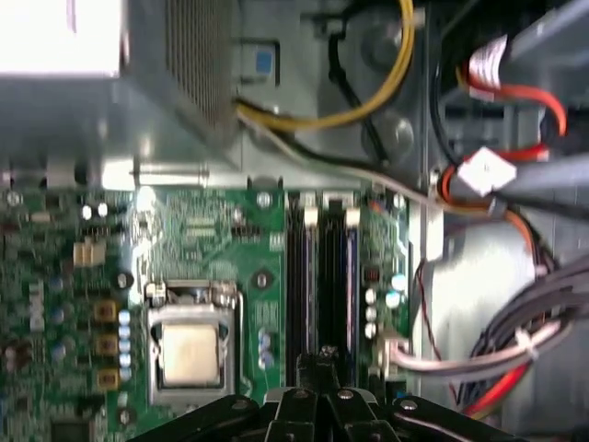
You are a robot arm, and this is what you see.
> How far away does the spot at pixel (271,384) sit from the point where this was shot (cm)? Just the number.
20.0
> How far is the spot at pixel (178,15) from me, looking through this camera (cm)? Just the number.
8.2
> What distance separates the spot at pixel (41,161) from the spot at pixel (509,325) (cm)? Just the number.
21.5
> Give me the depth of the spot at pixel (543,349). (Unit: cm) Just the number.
14.4
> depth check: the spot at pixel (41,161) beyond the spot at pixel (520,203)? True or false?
True.
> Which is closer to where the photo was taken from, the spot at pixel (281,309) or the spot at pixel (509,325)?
spot at pixel (509,325)
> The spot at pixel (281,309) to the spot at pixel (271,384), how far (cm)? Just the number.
4.2
